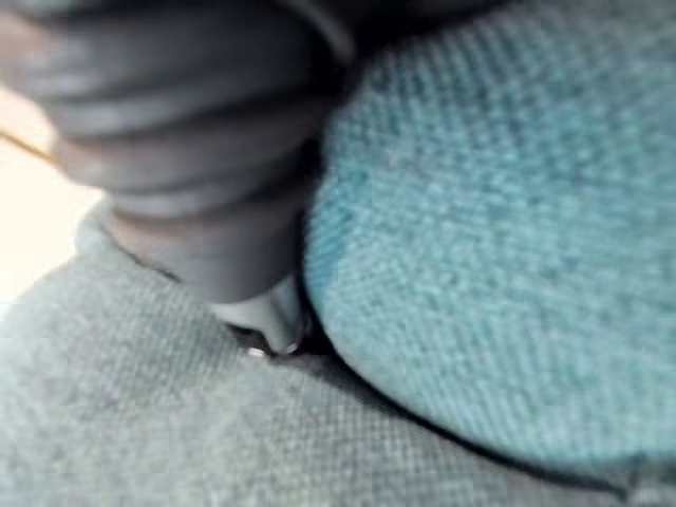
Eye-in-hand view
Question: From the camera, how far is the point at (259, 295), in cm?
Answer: 7.4

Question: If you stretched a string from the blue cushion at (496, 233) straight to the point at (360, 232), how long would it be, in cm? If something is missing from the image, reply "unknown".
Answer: 2.3

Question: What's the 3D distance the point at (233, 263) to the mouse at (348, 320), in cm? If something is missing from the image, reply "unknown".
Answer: unknown

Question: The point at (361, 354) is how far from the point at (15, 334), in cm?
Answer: 10.5

